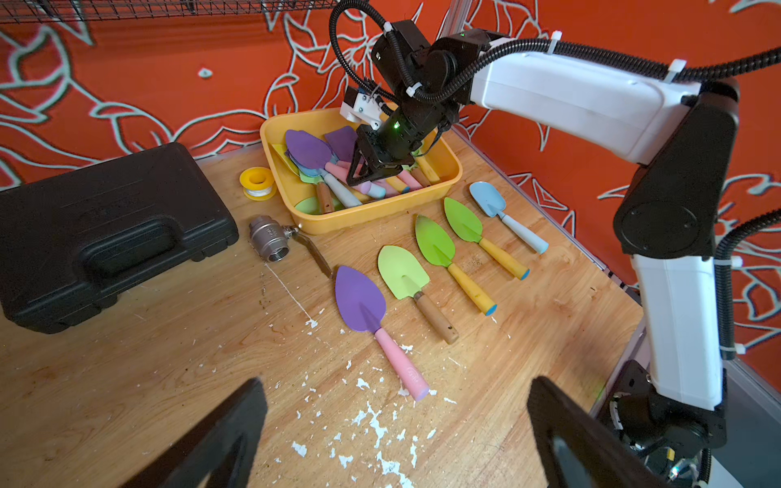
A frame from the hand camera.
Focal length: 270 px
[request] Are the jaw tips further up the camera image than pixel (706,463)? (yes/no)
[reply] Yes.
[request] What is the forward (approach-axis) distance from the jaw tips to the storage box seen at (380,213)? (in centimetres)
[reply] The forward distance from the fingertips along the gripper's axis to the storage box seen at (380,213) is 39.7 cm.
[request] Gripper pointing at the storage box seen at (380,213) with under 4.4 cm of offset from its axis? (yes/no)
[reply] no
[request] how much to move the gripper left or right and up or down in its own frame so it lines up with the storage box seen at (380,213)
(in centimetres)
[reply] The alignment correction needed for the storage box seen at (380,213) in the gripper's own frame is 2.6 cm left and 10.1 cm down.
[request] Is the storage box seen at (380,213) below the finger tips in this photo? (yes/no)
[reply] No.
